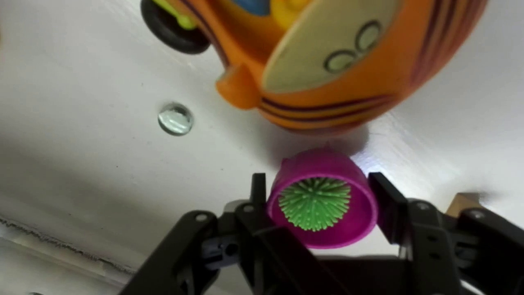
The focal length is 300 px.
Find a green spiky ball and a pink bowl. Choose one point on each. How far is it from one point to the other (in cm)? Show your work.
Green spiky ball: pixel (313, 200), depth ~ 15.6 cm
Pink bowl: pixel (319, 162), depth ~ 15.0 cm
Difference across the image ~ 2.0 cm
Depth difference = 15.6 - 15.0 = 0.6 cm
Straight-line distance = sqrt(difference across the image**2 + depth difference**2) = sqrt(2.0**2 + 0.6**2) = 2.1 cm
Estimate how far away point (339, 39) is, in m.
0.076
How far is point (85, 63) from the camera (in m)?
0.153
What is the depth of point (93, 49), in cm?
14.8
